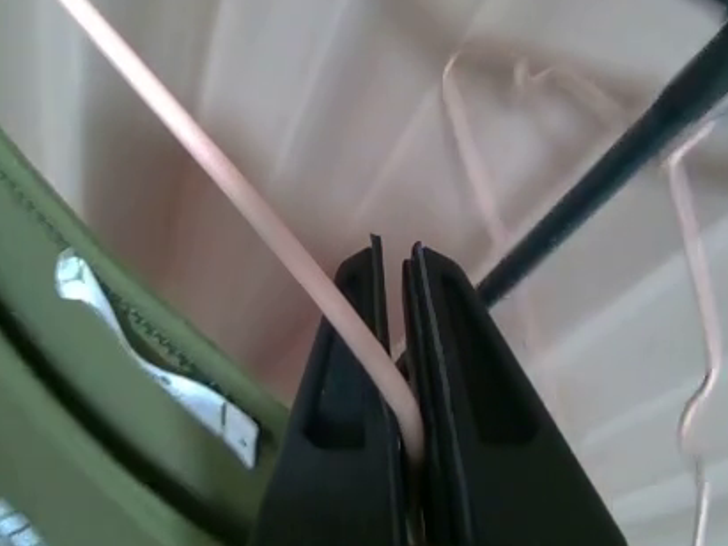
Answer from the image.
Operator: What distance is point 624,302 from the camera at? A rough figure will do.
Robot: about 67cm
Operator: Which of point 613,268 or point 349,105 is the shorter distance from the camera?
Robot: point 349,105
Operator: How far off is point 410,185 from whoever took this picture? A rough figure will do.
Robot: about 57cm
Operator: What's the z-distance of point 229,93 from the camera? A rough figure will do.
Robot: about 52cm
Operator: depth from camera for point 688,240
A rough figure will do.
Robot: about 55cm
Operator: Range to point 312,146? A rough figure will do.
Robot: about 55cm
